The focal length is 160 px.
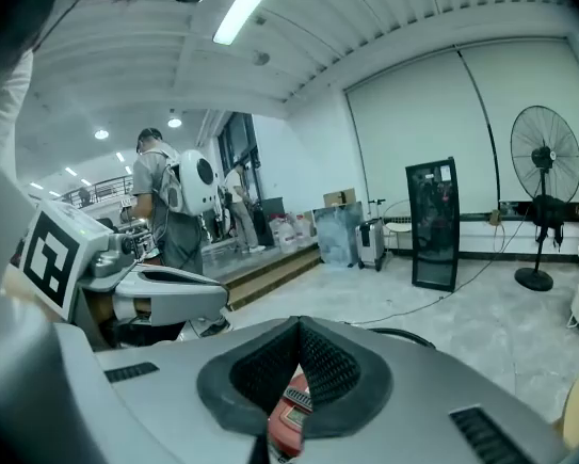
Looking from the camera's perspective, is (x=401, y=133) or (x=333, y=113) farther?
(x=333, y=113)

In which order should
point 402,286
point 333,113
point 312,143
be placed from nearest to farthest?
point 402,286
point 333,113
point 312,143

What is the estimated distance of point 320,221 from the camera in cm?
219.0

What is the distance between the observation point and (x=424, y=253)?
109.2 centimetres

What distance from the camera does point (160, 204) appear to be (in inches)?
38.47

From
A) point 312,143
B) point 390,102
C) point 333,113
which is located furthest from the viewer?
point 312,143

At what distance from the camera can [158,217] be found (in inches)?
38.54

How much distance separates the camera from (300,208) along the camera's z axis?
3.216 m

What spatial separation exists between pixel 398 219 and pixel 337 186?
105.6 cm

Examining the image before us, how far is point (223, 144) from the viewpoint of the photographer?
6.213 meters

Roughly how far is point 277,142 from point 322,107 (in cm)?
126.4

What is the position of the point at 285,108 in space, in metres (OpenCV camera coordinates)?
(-0.111, -2.408, 2.711)

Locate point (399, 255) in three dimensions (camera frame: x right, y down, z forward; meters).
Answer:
(1.507, 0.315, 1.913)

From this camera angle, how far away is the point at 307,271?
2.169 meters

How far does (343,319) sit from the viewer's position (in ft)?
3.641

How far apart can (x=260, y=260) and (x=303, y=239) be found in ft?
2.747

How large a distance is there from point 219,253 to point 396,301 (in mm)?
3149

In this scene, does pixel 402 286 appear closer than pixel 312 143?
Yes

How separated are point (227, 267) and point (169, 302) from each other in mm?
2284

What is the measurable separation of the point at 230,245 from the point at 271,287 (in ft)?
7.846

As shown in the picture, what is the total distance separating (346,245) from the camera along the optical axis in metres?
1.969

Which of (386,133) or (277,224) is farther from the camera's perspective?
(277,224)

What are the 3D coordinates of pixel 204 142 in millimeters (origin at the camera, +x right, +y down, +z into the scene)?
(-4110, -4296, 6754)
